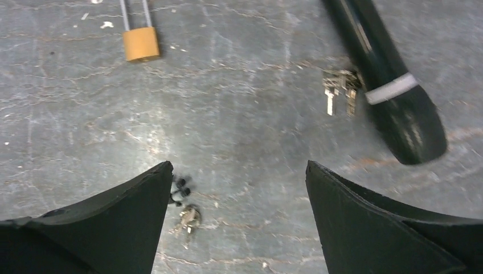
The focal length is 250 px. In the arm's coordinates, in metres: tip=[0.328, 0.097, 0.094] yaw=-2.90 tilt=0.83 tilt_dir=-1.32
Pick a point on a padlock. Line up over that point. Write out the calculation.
Padlock: at (140, 44)
Where the gripper would land: (241, 150)
Gap right in the picture ≈ -0.087 m
Gap up in the picture ≈ 0.097 m
Picture right, in the arm's axes = (cos(yaw), sin(yaw)) = (cos(-2.90), sin(-2.90)) = (-0.971, -0.239)
Picture up, in the arm's axes = (-sin(yaw), cos(yaw)) = (0.239, -0.971)
Move = gap right * picture right + gap up * picture up = -0.087 * (-0.971, -0.239) + 0.097 * (0.239, -0.971) = (0.108, -0.073) m
Goal = tip + move = (0.328, 0.097) + (0.108, -0.073) = (0.436, 0.024) m
Distance to move = sqrt(0.108^2 + (-0.073)^2) = 0.130 m
Lined up before the move (within 0.02 m)? 0.130 >= 0.02, so no
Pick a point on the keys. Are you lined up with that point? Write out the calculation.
Keys: at (330, 103)
Where the gripper would land: (241, 150)
Gap right in the picture ≈ 0.083 m
Gap up in the picture ≈ 0.044 m
Picture right, in the arm's axes = (cos(yaw), sin(yaw)) = (cos(-2.90), sin(-2.90)) = (-0.971, -0.239)
Picture up, in the arm's axes = (-sin(yaw), cos(yaw)) = (0.239, -0.971)
Move = gap right * picture right + gap up * picture up = 0.083 * (-0.971, -0.239) + 0.044 * (0.239, -0.971) = (-0.070, -0.063) m
Goal = tip + move = (0.328, 0.097) + (-0.070, -0.063) = (0.258, 0.034) m
Distance to move = sqrt((-0.070)^2 + (-0.063)^2) = 0.094 m
Lined up (within 0.02 m)? 0.094 >= 0.02, so no
